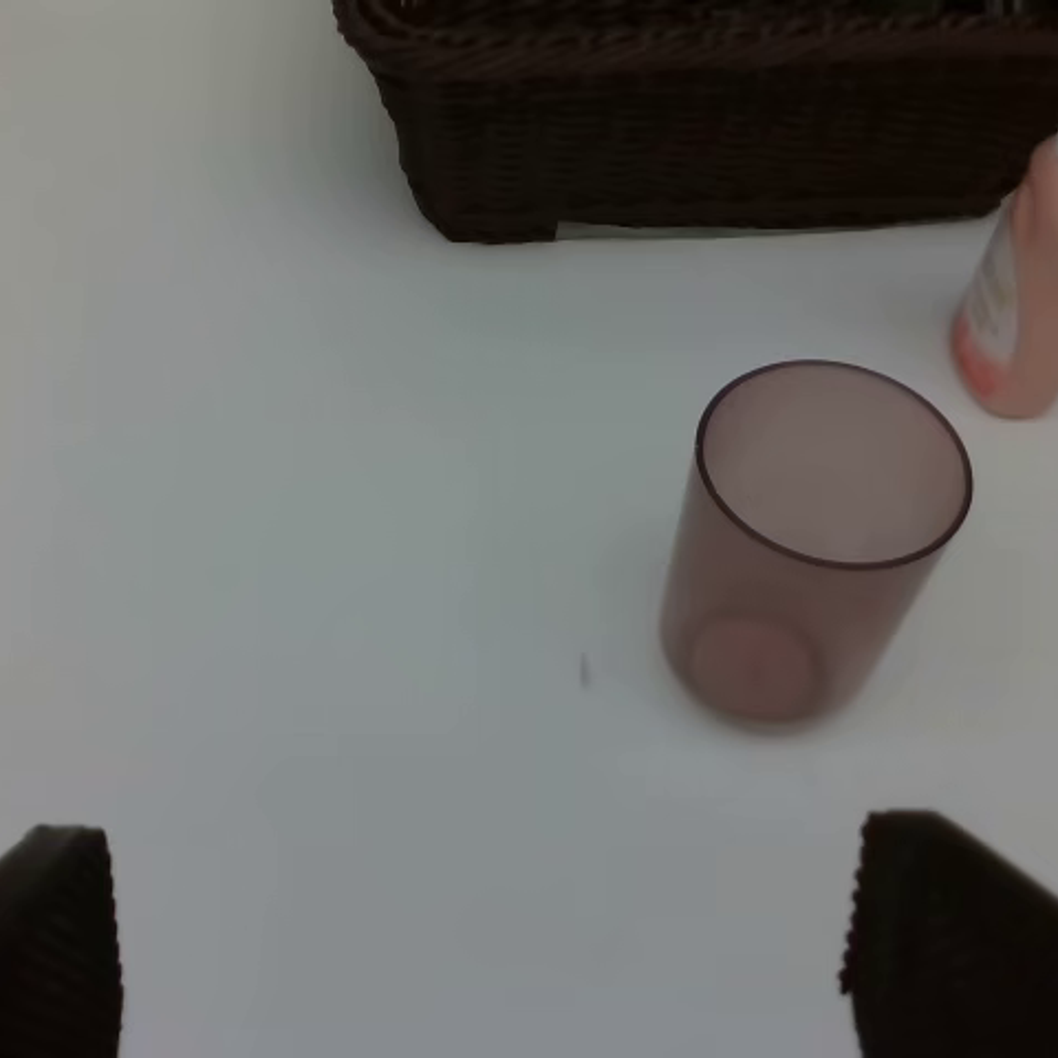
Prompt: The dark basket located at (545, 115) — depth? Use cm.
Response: Looks like 47 centimetres.

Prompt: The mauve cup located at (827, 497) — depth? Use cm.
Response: Looks like 38 centimetres.

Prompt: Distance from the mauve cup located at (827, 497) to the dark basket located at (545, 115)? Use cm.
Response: Best guess: 18 centimetres.

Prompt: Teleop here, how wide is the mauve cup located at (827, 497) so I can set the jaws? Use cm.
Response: Around 6 centimetres across.

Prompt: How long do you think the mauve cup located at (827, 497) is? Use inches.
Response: It's about 4 inches long.

